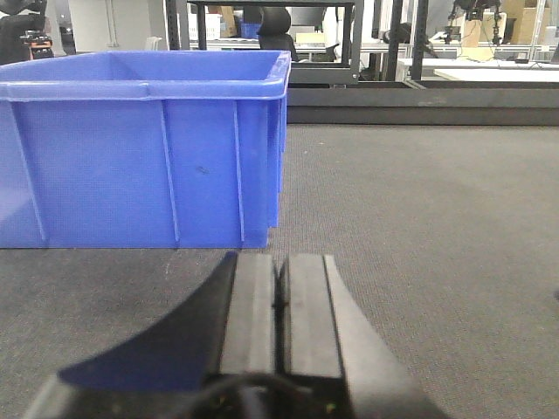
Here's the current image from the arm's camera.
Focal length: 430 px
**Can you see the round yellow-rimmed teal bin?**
no

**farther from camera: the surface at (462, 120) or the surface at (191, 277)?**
the surface at (462, 120)

